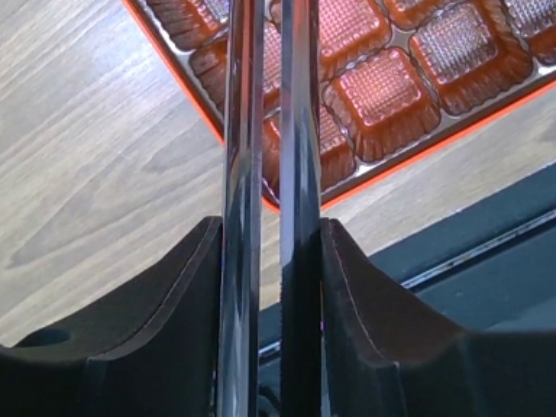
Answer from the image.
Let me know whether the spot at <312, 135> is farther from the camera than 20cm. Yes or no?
No.

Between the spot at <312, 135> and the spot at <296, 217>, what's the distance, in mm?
21

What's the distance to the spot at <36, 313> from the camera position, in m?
0.387

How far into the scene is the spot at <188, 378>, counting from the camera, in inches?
4.0

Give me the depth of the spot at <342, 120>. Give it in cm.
28.4

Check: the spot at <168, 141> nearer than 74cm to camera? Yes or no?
Yes.

